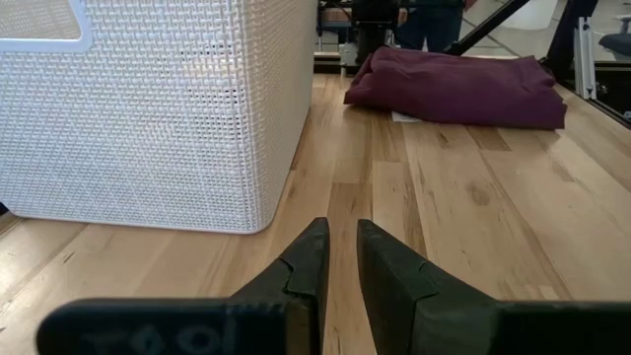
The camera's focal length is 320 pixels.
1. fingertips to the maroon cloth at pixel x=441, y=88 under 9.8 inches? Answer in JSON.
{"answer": false}
